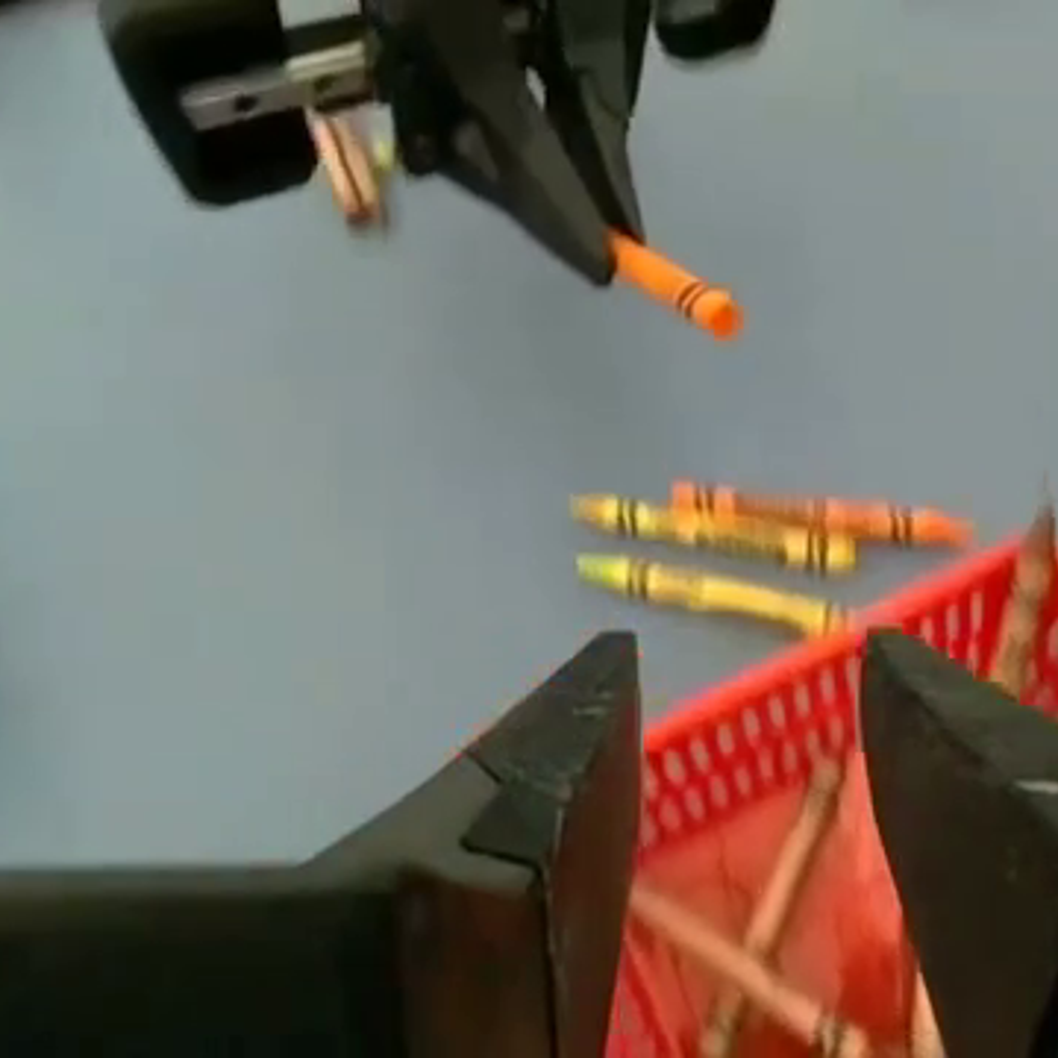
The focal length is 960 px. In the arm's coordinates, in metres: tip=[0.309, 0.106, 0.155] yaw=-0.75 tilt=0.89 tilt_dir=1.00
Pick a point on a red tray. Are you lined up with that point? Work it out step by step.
Red tray: pixel (853, 918)
Going straight down, the gripper lands at: (828, 898)
Gap right in the image ≈ 0.006 m
Gap up in the image ≈ -0.005 m
Image right, in the arm's axes = (cos(yaw), sin(yaw)) = (cos(-0.75), sin(-0.75)) = (0.732, -0.682)
Image up, in the arm's axes = (-sin(yaw), cos(yaw)) = (0.682, 0.732)
Move = gap right × image right + gap up × image up = 0.006 × (0.732, -0.682) + (-0.005) × (0.682, 0.732) = (0.001, -0.008) m
Goal = tip + move = (0.309, 0.106) + (0.001, -0.008) = (0.310, 0.098) m
Distance to move = √(0.001² + (-0.008)²) = 0.008 m
Lined up (within 0.02 m)? 0.008 < 0.02, so yes
